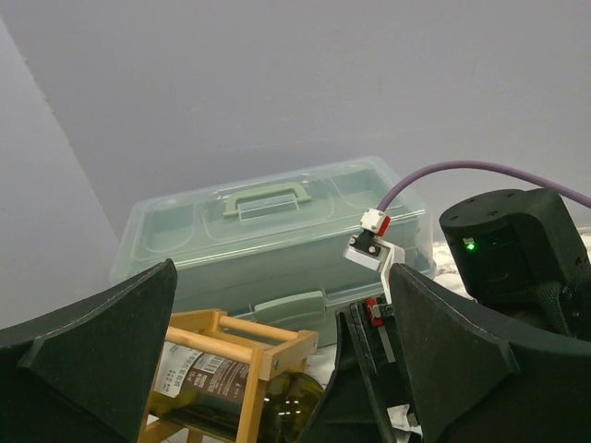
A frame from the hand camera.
Input: Tell me the distance between the camera and point (209, 429). Report lengths in centimeters. Return JSON.
Output: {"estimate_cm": 28.8}
Input: Which is further off, point (438, 416) or point (381, 228)? Return JSON.
Output: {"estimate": "point (381, 228)"}
Input: Say how far point (133, 212) is from point (438, 416). Report lengths in centimeters. Return JSON.
Output: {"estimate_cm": 52.5}
Input: How far off is point (188, 282) from whoever took this picture in centimeters? Return JSON.
Output: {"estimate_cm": 43.9}
